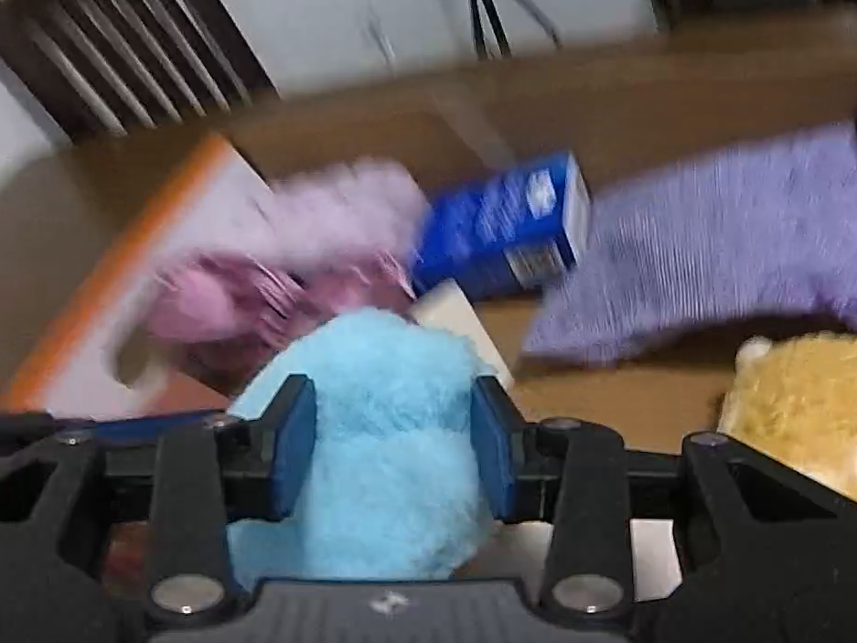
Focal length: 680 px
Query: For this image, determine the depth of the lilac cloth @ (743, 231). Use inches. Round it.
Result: 8
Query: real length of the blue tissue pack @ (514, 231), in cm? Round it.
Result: 8
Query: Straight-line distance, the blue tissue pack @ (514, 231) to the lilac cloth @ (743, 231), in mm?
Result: 90
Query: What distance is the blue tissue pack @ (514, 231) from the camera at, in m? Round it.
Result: 0.27
